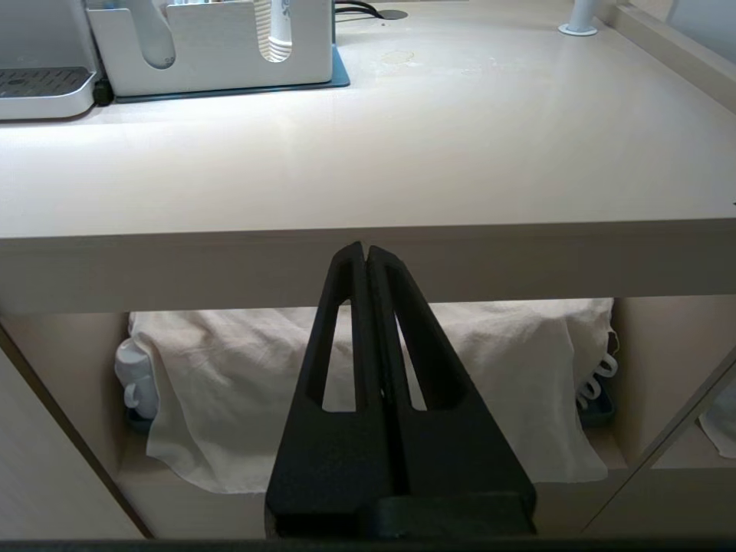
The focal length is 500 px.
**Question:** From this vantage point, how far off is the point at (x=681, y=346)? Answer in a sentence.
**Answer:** The point at (x=681, y=346) appears at a camera distance of 26.9 inches.

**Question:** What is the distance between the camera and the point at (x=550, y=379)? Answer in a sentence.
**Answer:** The depth at the point at (x=550, y=379) is 29.5 inches.

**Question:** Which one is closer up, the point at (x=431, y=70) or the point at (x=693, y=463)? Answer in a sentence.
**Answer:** Between the point at (x=693, y=463) and the point at (x=431, y=70), the nearer to the camera turns out to be the point at (x=431, y=70).

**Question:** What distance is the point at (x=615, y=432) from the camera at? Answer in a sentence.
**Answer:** The point at (x=615, y=432) is at a depth of 32.7 inches.

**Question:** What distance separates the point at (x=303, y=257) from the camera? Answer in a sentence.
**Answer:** The distance from the camera to the point at (x=303, y=257) is 17.1 inches.

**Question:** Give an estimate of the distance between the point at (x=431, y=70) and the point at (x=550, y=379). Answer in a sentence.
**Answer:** The 3D distance between the point at (x=431, y=70) and the point at (x=550, y=379) comes to 18.5 inches.

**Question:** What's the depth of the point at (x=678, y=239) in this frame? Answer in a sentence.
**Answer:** The point at (x=678, y=239) appears at a camera distance of 18.1 inches.

